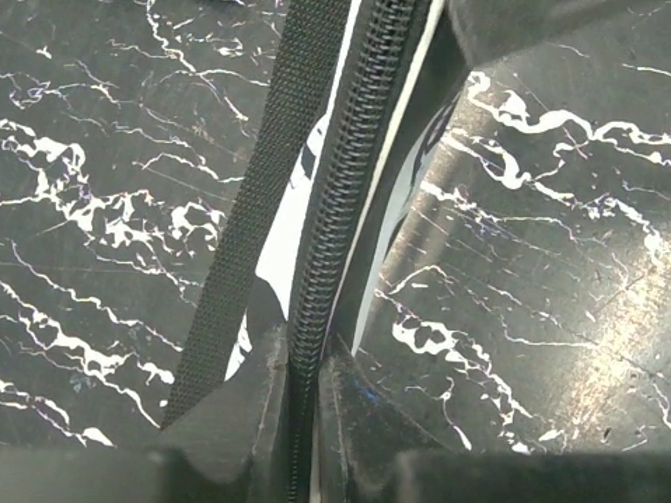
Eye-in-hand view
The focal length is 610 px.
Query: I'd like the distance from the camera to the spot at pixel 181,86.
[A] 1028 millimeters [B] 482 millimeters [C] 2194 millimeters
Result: B
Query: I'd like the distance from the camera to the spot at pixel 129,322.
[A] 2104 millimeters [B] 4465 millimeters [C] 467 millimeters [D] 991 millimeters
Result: C
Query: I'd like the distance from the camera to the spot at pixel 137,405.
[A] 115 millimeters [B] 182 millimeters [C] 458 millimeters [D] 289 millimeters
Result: C
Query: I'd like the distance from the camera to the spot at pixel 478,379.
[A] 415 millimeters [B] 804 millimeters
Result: A
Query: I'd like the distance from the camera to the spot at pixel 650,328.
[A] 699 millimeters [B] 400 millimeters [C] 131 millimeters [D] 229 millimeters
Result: B
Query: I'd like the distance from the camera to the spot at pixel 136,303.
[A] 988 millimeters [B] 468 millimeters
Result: B
